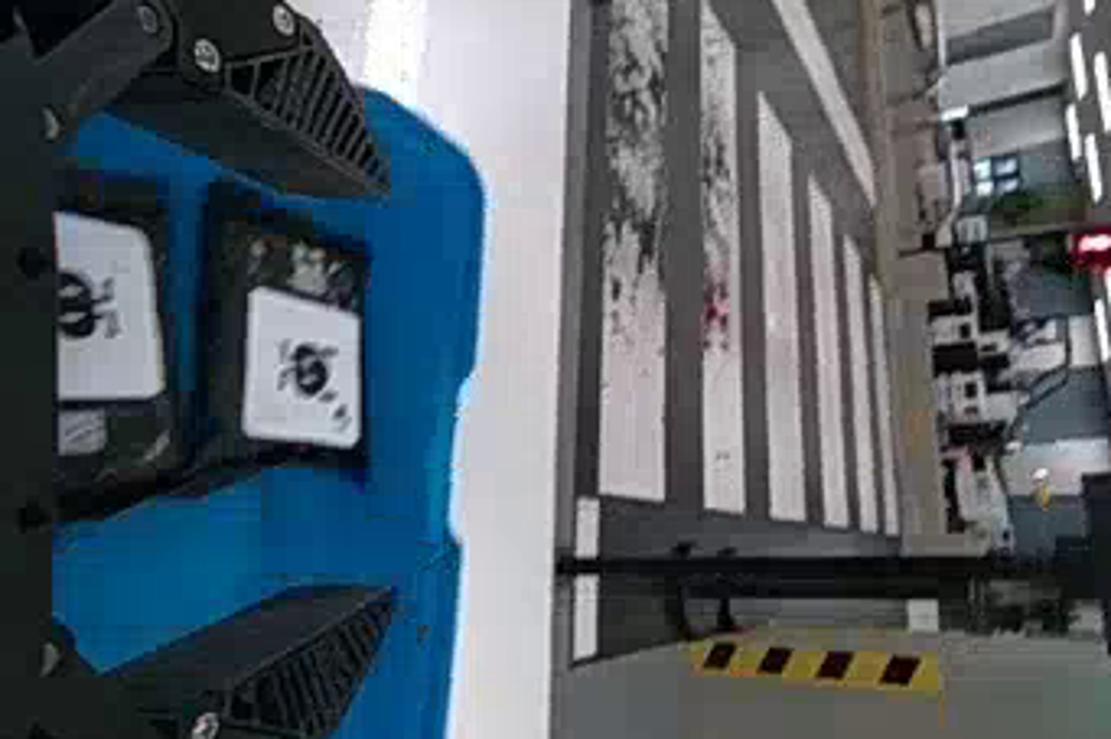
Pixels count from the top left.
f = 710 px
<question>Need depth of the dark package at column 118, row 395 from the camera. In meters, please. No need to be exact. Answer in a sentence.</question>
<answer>The distance between the lens and the dark package at column 118, row 395 is 0.27m.</answer>
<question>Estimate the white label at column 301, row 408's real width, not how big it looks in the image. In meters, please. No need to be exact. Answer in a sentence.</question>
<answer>A grasp on the white label at column 301, row 408 requires a jaw opening of about 0.05m.</answer>
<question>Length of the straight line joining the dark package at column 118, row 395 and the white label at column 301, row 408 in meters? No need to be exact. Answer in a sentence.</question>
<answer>A string stretched from the dark package at column 118, row 395 to the white label at column 301, row 408 would measure 0.07m.</answer>
